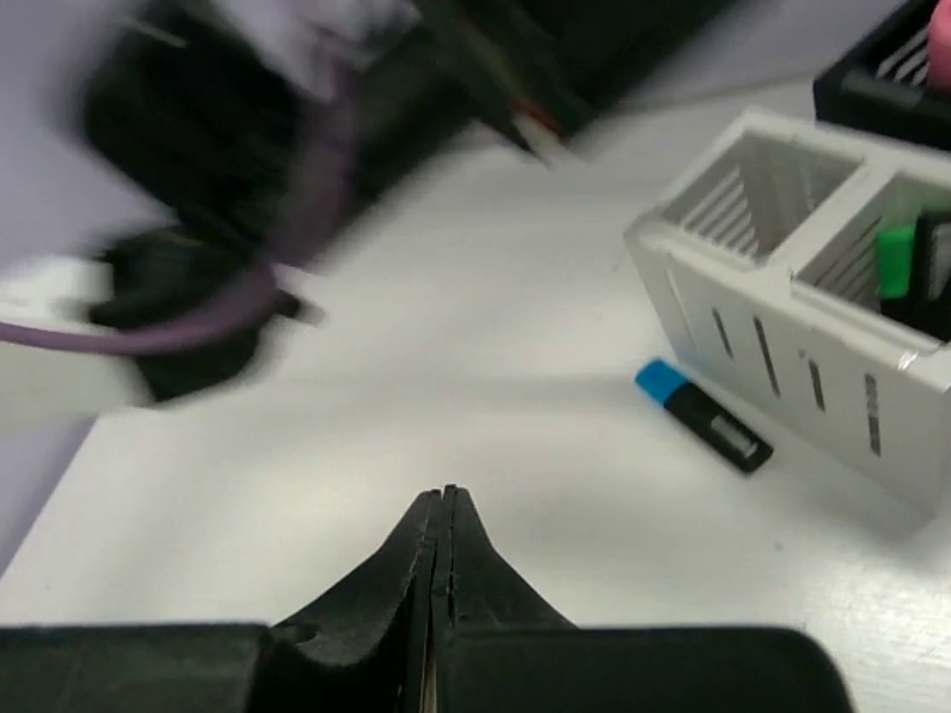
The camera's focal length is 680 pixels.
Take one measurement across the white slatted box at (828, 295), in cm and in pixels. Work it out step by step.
Real size ~ 15.5 cm
Endpoints: (760, 407), (918, 151)
Size in pixels = sqrt((918 - 760)**2 + (407 - 151)**2) = 301 px
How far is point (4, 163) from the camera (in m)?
0.755
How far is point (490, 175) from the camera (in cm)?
69.3
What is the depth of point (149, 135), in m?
0.237
